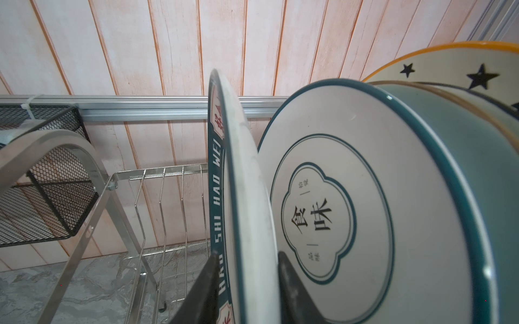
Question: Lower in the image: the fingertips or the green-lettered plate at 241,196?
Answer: The fingertips

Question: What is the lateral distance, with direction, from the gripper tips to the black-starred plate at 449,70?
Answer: 14.8 centimetres to the right

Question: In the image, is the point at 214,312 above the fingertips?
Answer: No

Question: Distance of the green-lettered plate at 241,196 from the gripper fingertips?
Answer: 4.5 centimetres

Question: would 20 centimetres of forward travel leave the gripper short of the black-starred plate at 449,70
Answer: No

